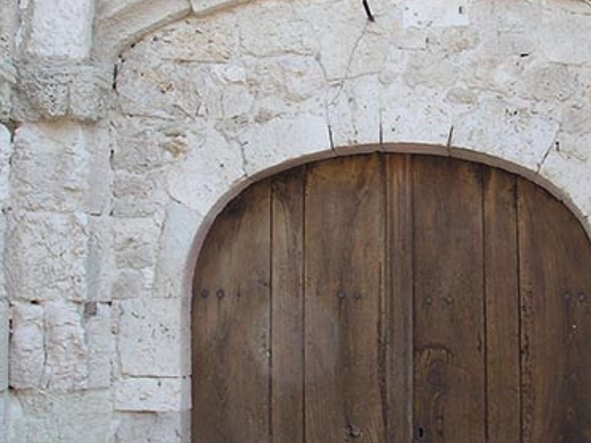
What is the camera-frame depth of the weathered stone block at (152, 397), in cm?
535.3
